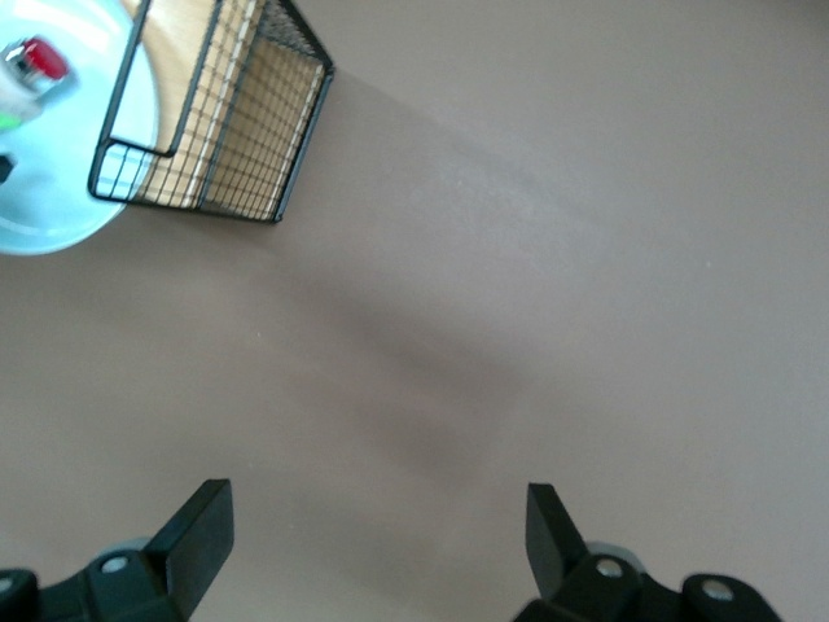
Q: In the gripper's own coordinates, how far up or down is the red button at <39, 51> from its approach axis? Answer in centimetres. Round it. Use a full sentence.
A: The up/down offset of the red button at <39, 51> from the tool axis, in the gripper's own frame, is 21 centimetres up.
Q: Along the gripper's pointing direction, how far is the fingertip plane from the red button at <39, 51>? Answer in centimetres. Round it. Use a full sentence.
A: Depth-wise, along the approach, the red button at <39, 51> lies in front of the fingers by 18 centimetres.
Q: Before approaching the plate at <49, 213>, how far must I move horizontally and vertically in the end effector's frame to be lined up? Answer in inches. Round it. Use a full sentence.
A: In the gripper's own frame, pointing the fingers straight at the plate at <49, 213> calls for a shift of 9 inches left and 4 inches up.
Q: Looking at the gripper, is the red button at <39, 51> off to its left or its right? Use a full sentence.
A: With respect to the fingers, the red button at <39, 51> is located on the left.
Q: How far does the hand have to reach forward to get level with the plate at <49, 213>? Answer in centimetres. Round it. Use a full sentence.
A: The fingertips would draw even with the plate at <49, 213> after a forward move of 18 centimetres.
